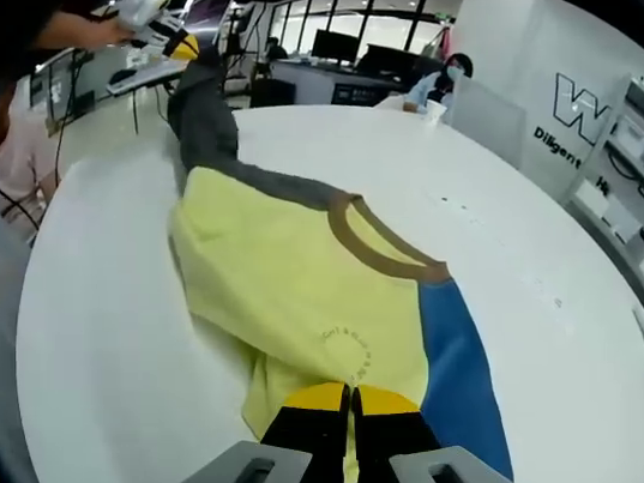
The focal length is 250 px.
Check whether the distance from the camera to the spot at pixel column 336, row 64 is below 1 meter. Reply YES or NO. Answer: NO.
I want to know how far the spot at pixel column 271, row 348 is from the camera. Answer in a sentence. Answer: In camera coordinates, the spot at pixel column 271, row 348 has a depth of 0.120 meters.
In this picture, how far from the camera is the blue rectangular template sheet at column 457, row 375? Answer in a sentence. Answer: The depth of the blue rectangular template sheet at column 457, row 375 is 0.146 meters.
